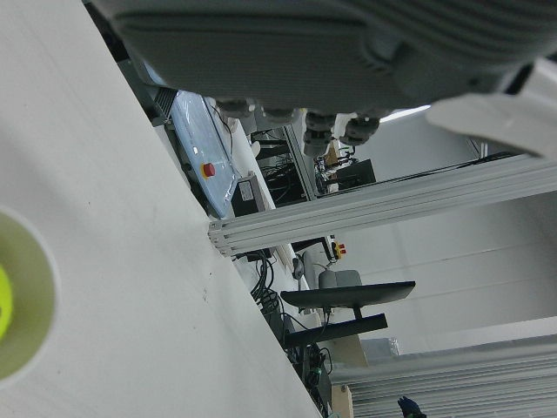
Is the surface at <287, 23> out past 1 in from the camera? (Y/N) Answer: Y
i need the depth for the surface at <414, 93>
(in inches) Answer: 2.9
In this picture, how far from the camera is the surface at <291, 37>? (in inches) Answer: 2.7
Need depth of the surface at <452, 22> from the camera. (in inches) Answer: 2.3
